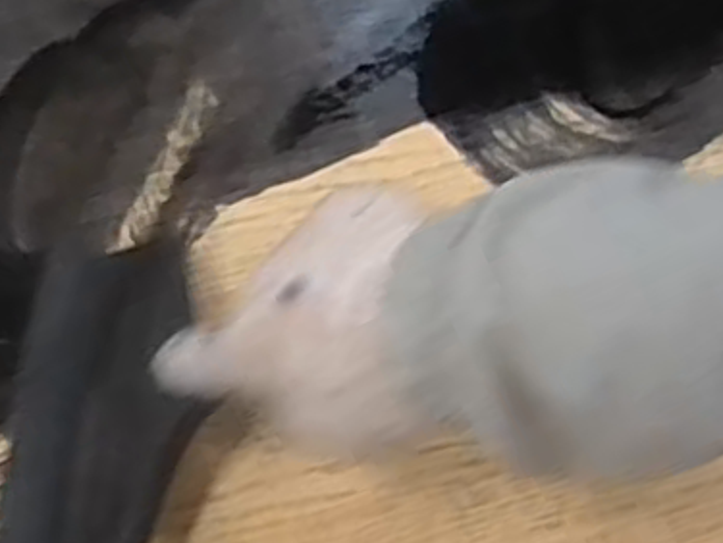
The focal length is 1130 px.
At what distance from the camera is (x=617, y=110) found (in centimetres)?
65.2

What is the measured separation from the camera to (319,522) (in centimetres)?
52.8

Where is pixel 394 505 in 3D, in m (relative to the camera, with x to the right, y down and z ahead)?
(0.015, 0.110, 0.533)

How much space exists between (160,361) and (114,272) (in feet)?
0.332

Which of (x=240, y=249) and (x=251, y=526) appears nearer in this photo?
(x=251, y=526)

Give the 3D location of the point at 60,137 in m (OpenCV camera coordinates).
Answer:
(-0.165, -0.073, 0.613)

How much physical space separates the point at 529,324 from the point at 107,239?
288 millimetres

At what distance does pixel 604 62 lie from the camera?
665 mm

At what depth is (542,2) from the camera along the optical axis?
0.680m

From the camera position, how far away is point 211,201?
60.3cm

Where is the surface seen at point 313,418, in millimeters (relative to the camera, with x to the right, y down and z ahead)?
(-18, 54, 412)

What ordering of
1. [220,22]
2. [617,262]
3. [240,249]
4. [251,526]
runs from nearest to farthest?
[617,262]
[251,526]
[240,249]
[220,22]

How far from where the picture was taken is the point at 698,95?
66.3 centimetres

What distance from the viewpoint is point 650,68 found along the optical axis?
668mm

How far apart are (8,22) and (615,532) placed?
43.9cm

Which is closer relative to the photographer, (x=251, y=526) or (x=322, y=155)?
(x=251, y=526)

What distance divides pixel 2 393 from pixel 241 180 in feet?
0.552

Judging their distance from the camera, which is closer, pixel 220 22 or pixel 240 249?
pixel 240 249

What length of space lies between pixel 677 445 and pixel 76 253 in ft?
1.096

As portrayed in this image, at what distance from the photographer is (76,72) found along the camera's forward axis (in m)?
0.637

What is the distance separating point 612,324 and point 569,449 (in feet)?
0.145

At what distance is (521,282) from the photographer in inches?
14.48

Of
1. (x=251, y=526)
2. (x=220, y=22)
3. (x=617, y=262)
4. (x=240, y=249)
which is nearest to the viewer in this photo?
(x=617, y=262)
